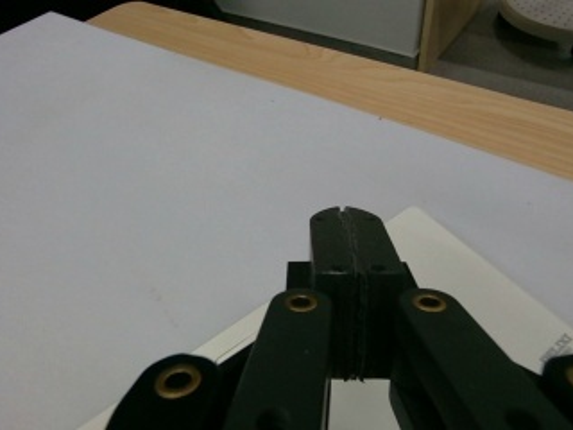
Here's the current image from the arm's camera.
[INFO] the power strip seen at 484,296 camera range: 0.14 m
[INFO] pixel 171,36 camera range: 0.42 m
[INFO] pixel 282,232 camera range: 0.21 m
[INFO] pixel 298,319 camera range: 0.07 m
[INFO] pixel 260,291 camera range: 0.18 m
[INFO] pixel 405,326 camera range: 0.07 m
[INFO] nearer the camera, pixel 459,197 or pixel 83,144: pixel 459,197
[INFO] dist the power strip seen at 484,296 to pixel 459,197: 0.08 m
